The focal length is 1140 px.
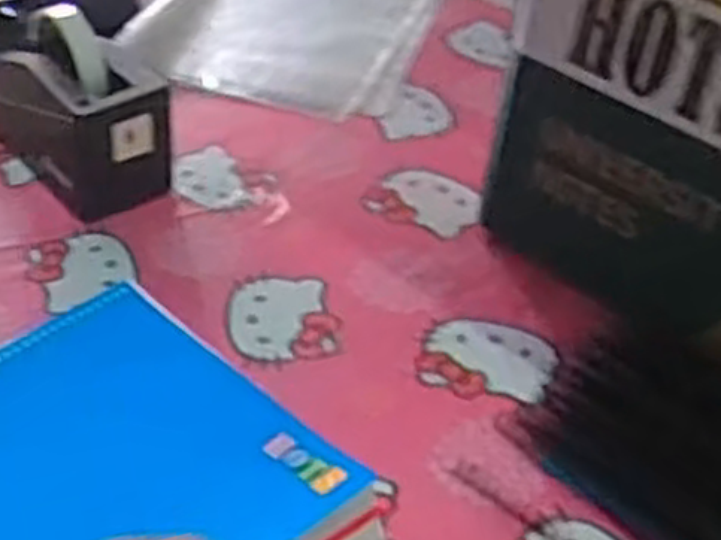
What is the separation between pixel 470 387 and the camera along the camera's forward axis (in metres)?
0.71

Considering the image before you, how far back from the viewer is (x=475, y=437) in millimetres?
676

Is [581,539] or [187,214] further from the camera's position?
[187,214]

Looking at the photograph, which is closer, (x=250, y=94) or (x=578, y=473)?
(x=578, y=473)

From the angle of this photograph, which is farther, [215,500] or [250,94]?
[250,94]

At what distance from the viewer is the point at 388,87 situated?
98.0 centimetres

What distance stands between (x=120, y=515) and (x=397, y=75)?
21.88 inches

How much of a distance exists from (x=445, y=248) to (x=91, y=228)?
25.1cm

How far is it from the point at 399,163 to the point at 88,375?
37.3 cm

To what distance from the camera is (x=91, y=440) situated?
0.58 metres

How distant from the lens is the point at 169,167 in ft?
2.75

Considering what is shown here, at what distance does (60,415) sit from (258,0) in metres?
0.59

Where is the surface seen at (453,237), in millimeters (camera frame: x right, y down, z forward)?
(64, -23, 828)

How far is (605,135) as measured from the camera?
716mm

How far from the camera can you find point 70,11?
0.80m

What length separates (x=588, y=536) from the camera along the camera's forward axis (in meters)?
0.63

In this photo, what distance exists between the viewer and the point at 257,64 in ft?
3.24

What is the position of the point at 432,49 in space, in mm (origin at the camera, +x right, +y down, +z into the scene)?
(64, -204, 1089)

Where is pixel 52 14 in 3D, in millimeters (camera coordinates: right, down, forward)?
(-218, -183, 794)

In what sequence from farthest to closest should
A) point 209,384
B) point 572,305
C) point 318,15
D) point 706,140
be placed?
point 318,15
point 572,305
point 706,140
point 209,384

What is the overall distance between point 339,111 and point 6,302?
0.34 m

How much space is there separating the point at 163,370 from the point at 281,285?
172 millimetres

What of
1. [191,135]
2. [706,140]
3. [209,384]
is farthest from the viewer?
[191,135]
